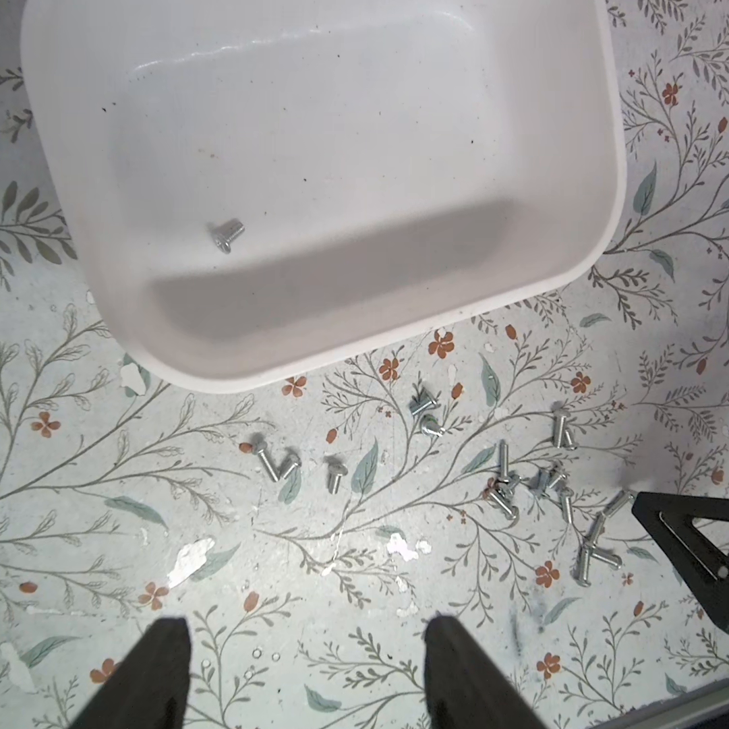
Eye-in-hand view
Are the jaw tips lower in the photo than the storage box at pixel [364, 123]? Yes.
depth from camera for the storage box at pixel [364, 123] Depth: 24 centimetres.
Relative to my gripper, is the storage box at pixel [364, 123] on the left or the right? Pretty sure it's right.
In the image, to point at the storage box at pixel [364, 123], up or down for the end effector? Shift up.
